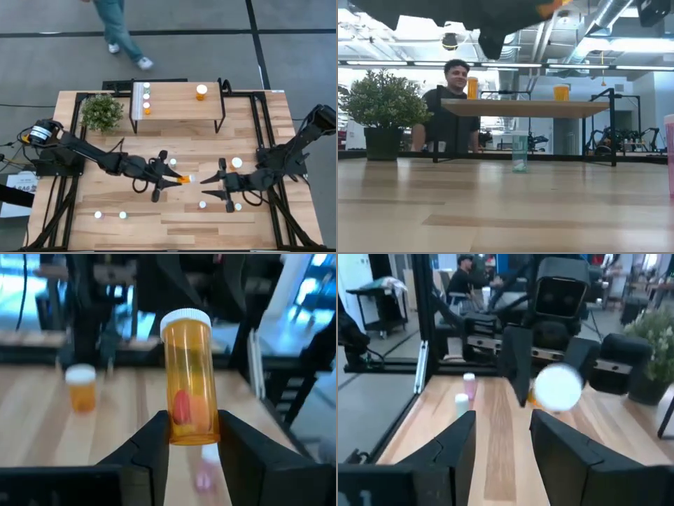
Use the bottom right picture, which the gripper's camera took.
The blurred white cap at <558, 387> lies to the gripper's right.
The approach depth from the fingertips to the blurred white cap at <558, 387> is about 2.4 cm.
